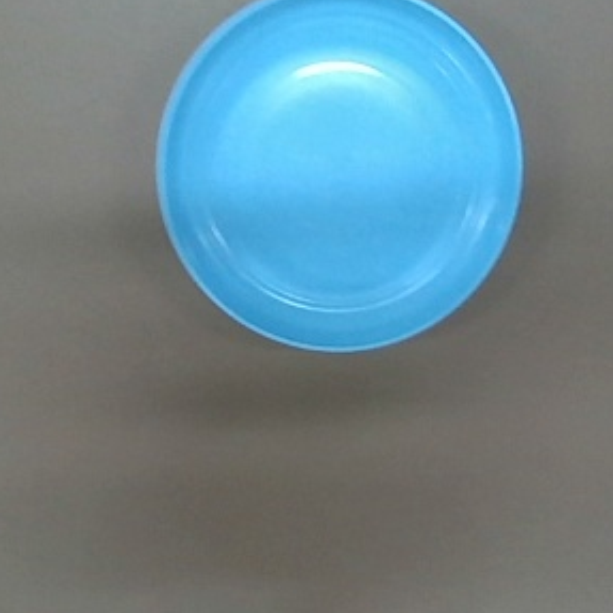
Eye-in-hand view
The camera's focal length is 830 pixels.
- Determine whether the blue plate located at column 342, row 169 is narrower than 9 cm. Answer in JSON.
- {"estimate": false}
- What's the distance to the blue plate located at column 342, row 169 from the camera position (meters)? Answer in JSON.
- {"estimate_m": 0.465}
